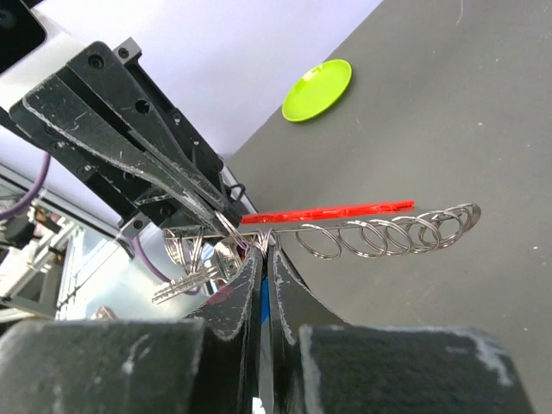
distance from camera to pixel (122, 266)? (in centimetres) A rough figure will do.
77
distance from camera to pixel (68, 122)? (in centimetres) A rough figure will do.
17
distance from camera to pixel (445, 292)? (in centimetres) A rough figure will do.
32
distance from camera to pixel (103, 116)? (in centimetres) A rough figure will do.
17
distance from camera to pixel (389, 340)? (in centimetres) A rough figure will do.
3
distance from camera to pixel (183, 373)? (in centimetres) A rough figure will do.
3
